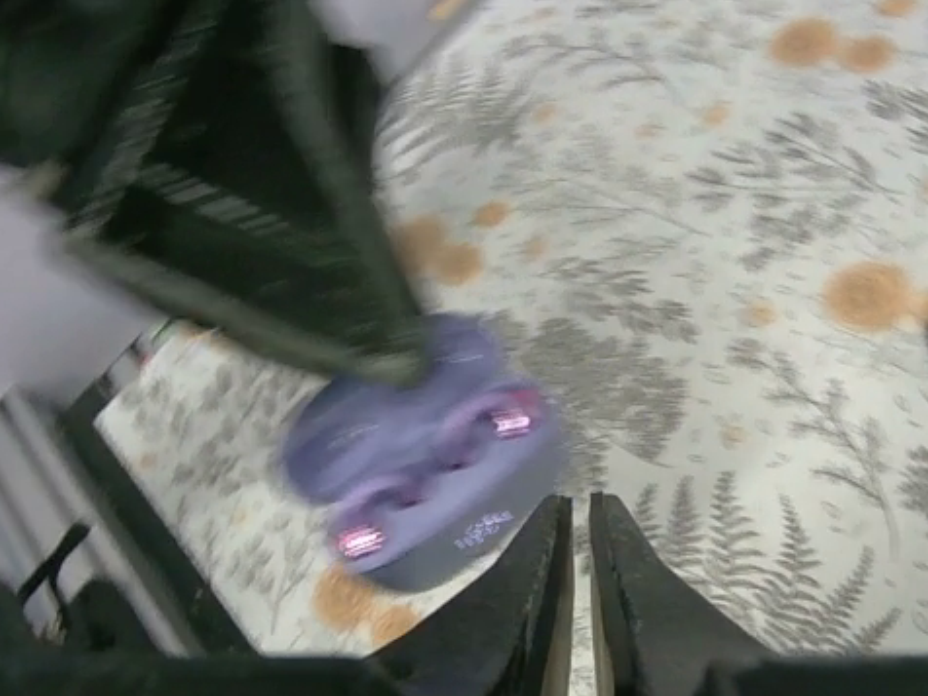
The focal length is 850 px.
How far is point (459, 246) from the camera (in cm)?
52.1
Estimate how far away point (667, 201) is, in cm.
47.8
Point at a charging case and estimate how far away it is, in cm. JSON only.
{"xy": [425, 472], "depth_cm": 19.9}
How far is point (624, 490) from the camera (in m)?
0.410
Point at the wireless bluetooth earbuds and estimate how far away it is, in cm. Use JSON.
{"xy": [511, 416], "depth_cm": 20.1}
